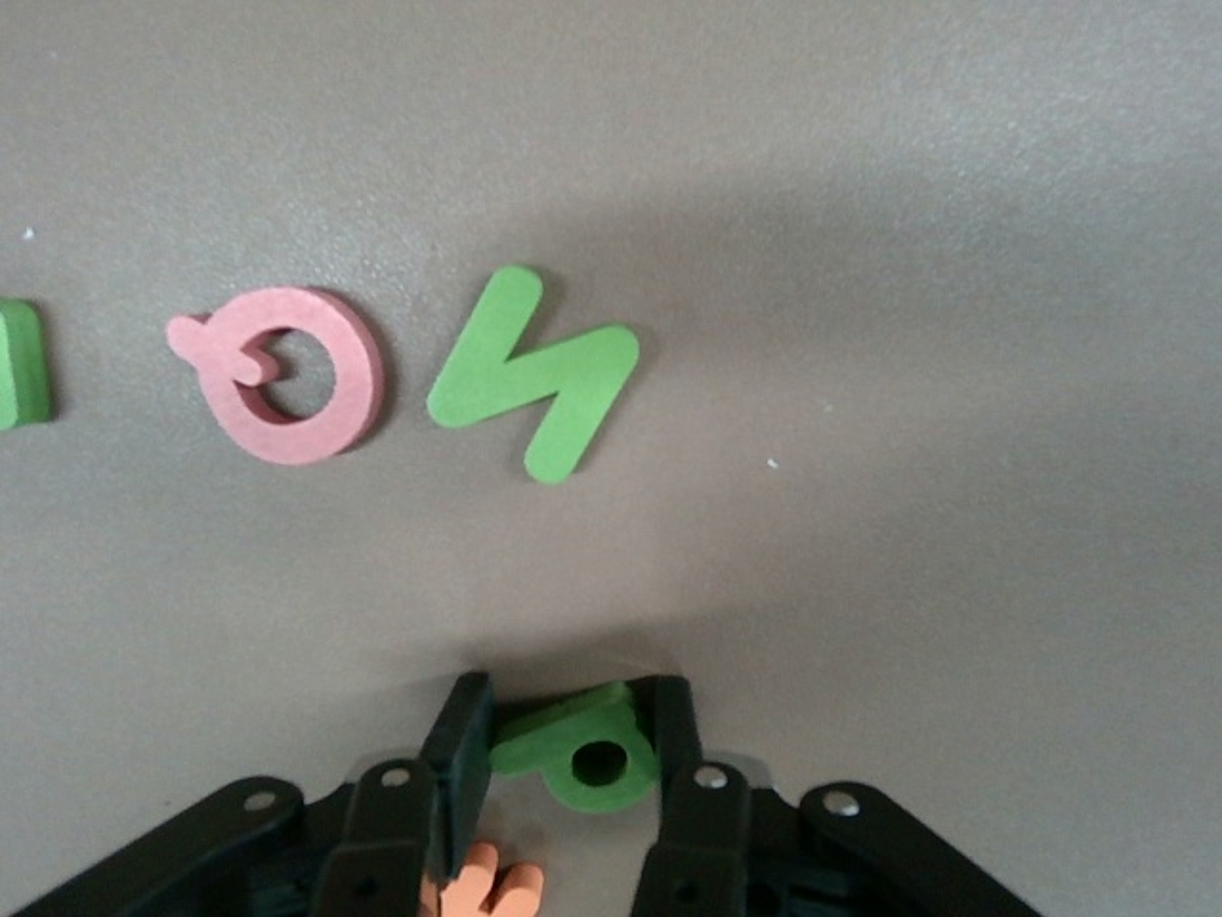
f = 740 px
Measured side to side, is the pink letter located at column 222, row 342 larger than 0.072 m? No.
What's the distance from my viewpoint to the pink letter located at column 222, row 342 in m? 0.133 m.
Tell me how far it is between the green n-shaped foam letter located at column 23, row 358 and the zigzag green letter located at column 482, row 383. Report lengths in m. 0.087 m.
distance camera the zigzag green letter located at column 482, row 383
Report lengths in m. 0.133 m.
